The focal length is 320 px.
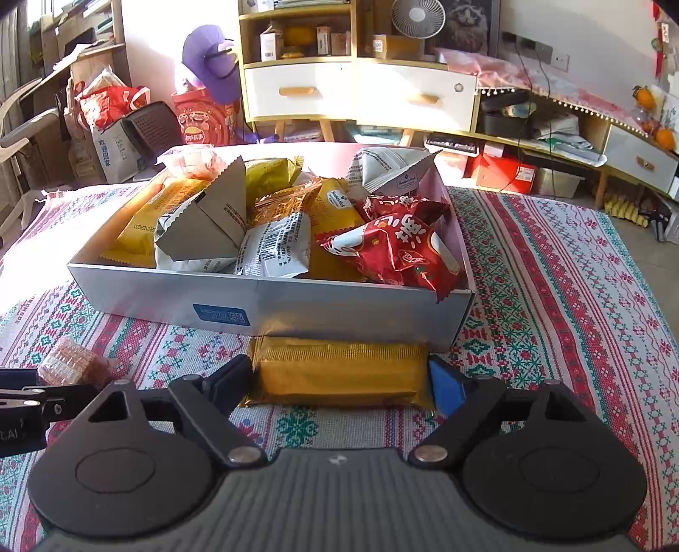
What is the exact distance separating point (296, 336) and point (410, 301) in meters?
0.061

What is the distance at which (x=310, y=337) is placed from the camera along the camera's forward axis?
0.161 meters

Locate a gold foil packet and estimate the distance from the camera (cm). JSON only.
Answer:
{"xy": [340, 374], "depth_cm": 14.0}

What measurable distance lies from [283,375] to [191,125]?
1.245 meters

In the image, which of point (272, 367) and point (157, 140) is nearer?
point (272, 367)

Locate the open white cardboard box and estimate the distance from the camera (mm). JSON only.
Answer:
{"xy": [297, 306], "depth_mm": 148}

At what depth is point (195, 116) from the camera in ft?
3.286

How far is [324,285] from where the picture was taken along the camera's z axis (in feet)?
0.448

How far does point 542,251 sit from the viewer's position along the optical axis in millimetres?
231

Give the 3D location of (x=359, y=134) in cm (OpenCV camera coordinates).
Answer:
(7.8, -53.7, 101.2)

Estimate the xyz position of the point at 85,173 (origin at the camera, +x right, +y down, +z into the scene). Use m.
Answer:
(-1.303, -0.597, 1.165)

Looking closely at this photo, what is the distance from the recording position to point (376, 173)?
21.8cm

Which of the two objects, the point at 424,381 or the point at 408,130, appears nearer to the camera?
the point at 424,381

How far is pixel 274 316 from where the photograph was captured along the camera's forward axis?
0.506 feet

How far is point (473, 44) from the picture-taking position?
0.831 m

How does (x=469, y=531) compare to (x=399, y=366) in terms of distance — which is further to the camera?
(x=399, y=366)

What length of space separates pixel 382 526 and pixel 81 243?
368 millimetres

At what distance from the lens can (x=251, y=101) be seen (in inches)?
36.06

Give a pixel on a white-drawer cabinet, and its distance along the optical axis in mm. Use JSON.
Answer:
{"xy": [347, 94], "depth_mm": 865}

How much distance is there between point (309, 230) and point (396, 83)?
90.7 cm
